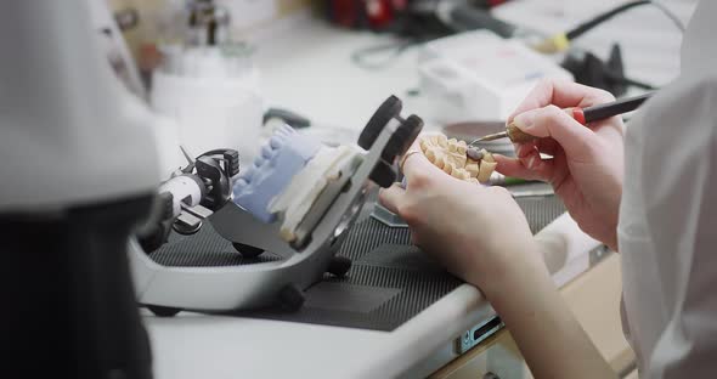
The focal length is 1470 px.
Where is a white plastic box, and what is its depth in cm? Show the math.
Pixel: (479, 75)
Opposite edges: (421, 83), (566, 71)
Apparent size = √((566 - 421)² + (83 - 71)²) = 145 px
True size ≈ 15.5 cm
Depth = focal length · true size / apparent size = 1470 · 15.5 / 145 = 157.1 cm
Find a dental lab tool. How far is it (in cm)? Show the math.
Pixel: (274, 222)
Opposite edges: (150, 307), (419, 120)
Apparent size = √((419 - 150)² + (307 - 120)²) = 328 px
True size ≈ 24.7 cm
Depth = focal length · true size / apparent size = 1470 · 24.7 / 328 = 110.7 cm
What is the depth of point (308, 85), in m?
1.715
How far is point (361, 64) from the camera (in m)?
1.793
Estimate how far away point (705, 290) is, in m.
1.014
